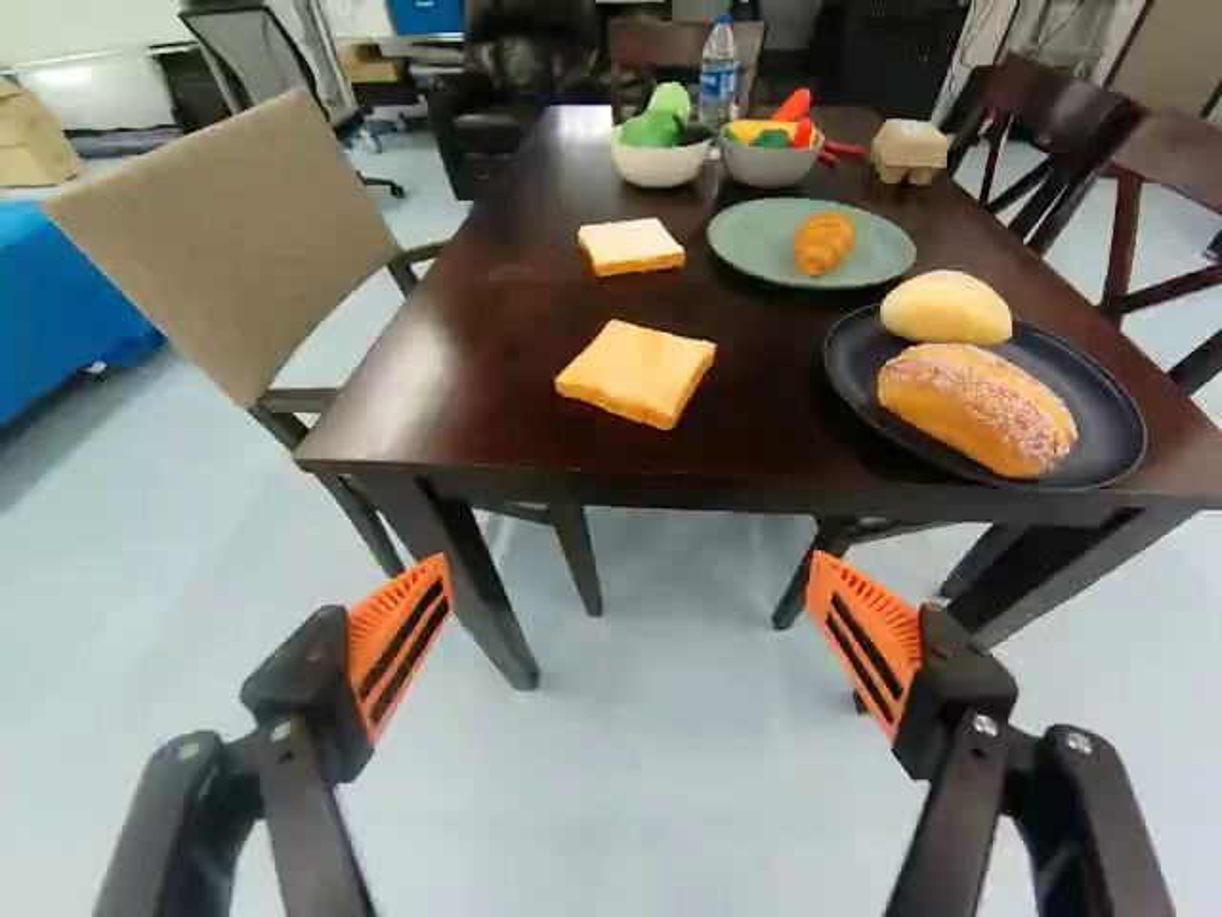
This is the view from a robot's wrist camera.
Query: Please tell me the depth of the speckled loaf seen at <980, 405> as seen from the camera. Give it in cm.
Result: Approximately 32.5 cm.
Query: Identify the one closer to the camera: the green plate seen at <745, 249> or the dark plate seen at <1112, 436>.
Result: The dark plate is nearer the lens.
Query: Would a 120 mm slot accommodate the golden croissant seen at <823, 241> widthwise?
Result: yes
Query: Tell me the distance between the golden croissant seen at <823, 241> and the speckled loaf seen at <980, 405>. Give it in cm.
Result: I'd say 30.6 cm.
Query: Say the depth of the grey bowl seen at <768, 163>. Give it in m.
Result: Its depth is about 0.693 m.
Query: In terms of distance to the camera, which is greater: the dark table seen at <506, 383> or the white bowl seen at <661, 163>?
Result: Looks like the white bowl.
